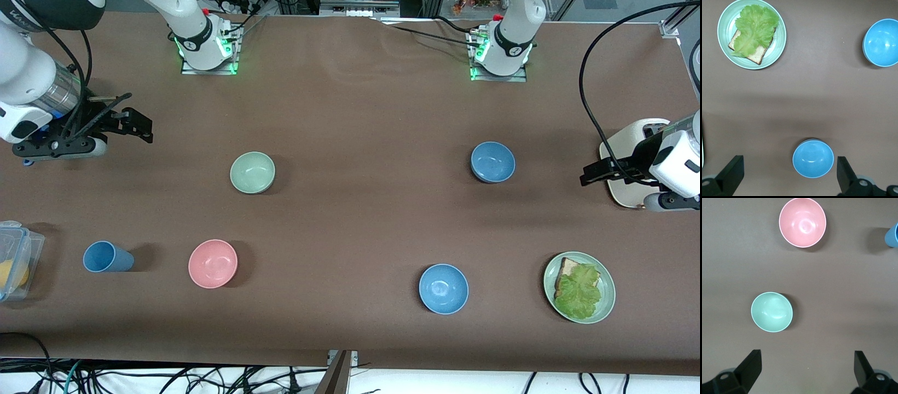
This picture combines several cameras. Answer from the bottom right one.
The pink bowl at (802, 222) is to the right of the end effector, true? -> no
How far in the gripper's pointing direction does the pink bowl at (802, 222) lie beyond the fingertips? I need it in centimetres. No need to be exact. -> roughly 36 cm
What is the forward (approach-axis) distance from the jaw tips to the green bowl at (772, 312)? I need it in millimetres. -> roughly 392 mm
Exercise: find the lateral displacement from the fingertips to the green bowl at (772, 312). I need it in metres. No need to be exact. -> left 0.15 m
